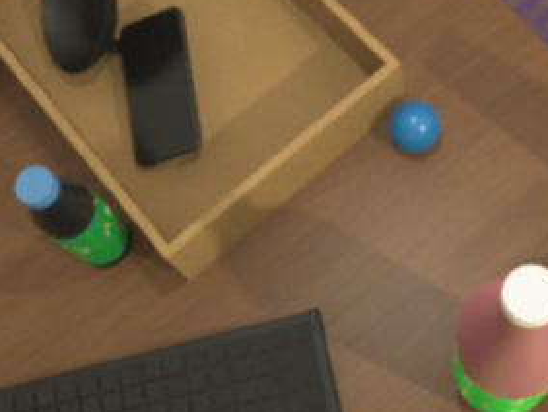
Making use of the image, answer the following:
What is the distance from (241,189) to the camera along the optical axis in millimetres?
753

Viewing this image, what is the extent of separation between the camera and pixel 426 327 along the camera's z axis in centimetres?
76.3

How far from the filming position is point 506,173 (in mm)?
794

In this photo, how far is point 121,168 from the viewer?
0.861 metres

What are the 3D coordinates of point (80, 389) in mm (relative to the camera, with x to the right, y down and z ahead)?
(-165, 158, 783)

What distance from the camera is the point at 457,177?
80.1 cm

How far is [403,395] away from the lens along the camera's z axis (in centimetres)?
74.9

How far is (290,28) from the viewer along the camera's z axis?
2.879ft

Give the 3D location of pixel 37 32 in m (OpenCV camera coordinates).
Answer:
(-0.240, -0.178, 0.927)

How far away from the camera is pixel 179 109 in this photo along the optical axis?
83.1 centimetres

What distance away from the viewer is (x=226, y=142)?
0.850m
